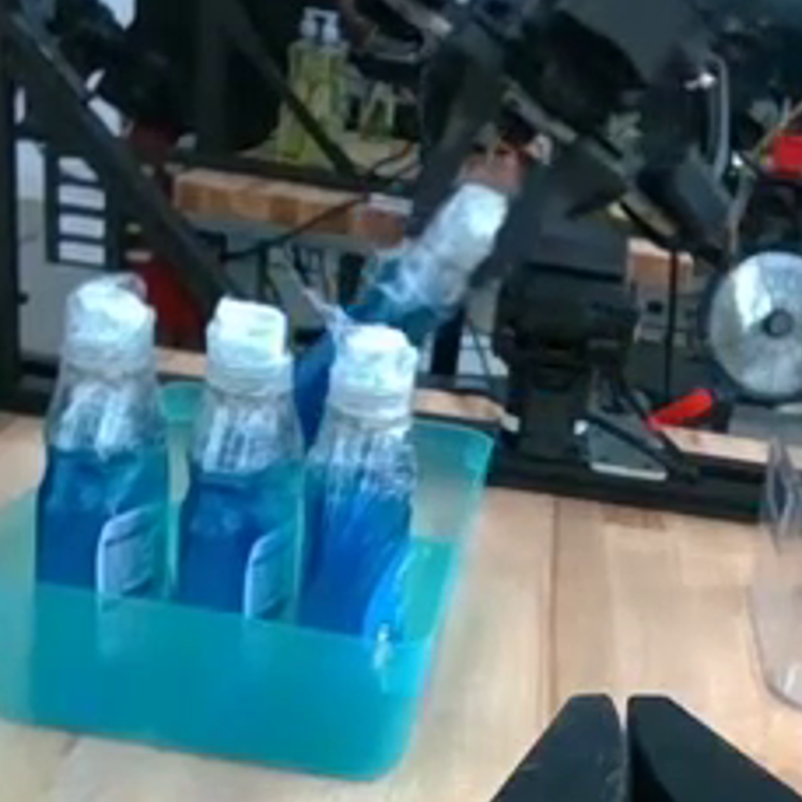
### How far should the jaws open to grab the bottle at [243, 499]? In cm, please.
Just about 3.8 centimeters.

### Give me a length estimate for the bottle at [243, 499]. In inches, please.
About 4.4 inches, I think.

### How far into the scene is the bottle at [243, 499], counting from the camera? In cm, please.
The camera is 40.8 centimeters from the bottle at [243, 499].

